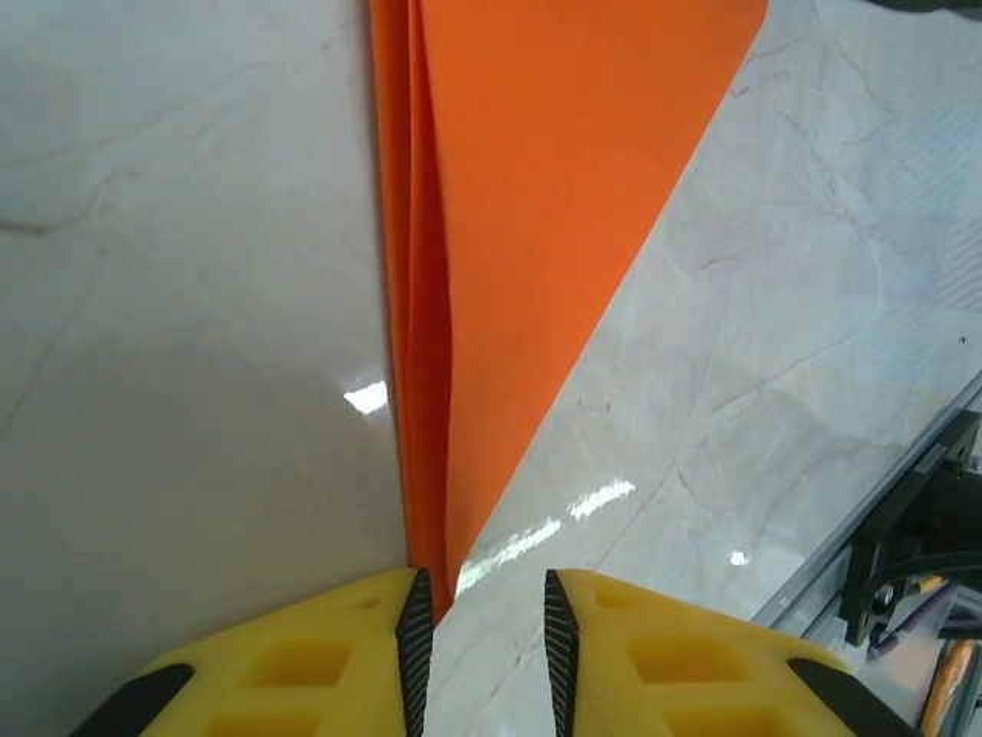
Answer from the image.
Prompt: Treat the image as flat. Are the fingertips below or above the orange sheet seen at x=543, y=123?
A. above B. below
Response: B

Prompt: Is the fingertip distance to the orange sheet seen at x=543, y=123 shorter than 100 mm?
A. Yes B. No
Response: A

